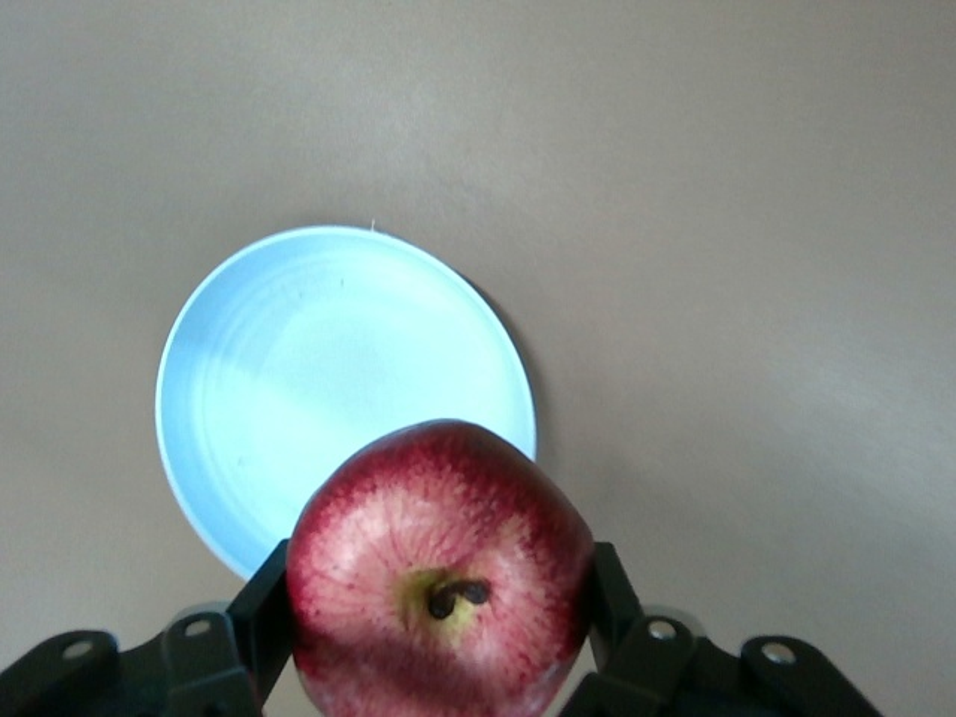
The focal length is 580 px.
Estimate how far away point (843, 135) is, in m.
0.261
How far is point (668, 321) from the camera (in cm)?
28.3
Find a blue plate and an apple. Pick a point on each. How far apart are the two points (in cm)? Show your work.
Blue plate: at (330, 336), depth ≈ 30.3 cm
Apple: at (439, 559), depth ≈ 12.0 cm
Offset across the image ≈ 9.0 cm
Depth offset = 30.3 − 12.0 = 18.3 cm
Straight-line distance = √(offset across the image² + depth offset²) = √(9.0² + 18.3²) = 20.4 cm
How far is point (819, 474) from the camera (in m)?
0.283
